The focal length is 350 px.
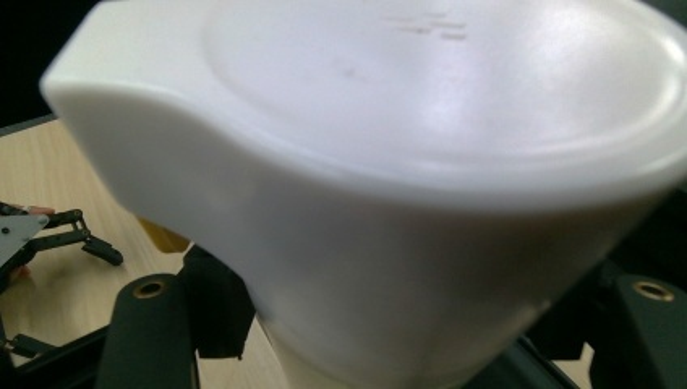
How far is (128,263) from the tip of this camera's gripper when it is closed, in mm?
372

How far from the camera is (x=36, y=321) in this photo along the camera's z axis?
33.9 centimetres

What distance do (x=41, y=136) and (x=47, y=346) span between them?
0.34 m

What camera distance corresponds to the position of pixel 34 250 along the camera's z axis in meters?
0.33

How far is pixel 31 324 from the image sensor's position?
0.34m

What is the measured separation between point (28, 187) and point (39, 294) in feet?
0.55

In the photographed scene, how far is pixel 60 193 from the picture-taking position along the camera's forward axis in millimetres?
443

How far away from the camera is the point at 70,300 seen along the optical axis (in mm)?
355

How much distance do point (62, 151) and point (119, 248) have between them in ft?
0.67

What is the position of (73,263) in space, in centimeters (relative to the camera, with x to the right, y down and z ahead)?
(-29.4, 7.6, 38.2)

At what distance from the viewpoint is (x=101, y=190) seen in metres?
0.45

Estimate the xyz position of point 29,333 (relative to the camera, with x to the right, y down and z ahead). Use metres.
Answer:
(-0.297, 0.132, 0.333)

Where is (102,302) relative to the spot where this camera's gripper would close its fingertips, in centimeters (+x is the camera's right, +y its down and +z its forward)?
(-25.3, 10.4, 24.4)

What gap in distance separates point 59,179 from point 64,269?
148mm

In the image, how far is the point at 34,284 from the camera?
1.195ft

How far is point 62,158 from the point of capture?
0.48m

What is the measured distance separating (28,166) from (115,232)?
184mm

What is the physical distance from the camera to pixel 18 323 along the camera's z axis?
1.108 feet

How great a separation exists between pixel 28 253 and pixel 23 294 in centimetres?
6.8

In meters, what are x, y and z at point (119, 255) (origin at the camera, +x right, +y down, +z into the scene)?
(-0.237, 0.065, 0.371)
